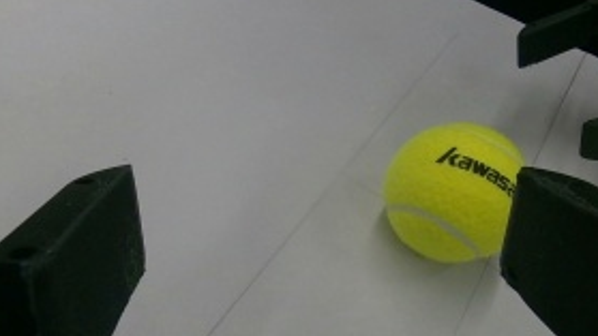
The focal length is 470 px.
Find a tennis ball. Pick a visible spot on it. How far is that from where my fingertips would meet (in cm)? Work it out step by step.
Where the fingertips would meet: at (313, 213), depth ≈ 10.8 cm
Tennis ball: at (455, 163), depth ≈ 19.6 cm
Ahead = object depth - fingertip depth = 19.6 - 10.8 = 8.8 cm
Right of the fingertips ≈ 6.4 cm
Down from the fingertips ≈ -2.5 cm
Distance = √(ahead² + right² + down²) = √(8.8² + 6.4² + (-2.5)²) = 11.2 cm
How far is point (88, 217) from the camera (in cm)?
8.1
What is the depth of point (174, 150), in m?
0.251
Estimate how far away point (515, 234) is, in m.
0.099
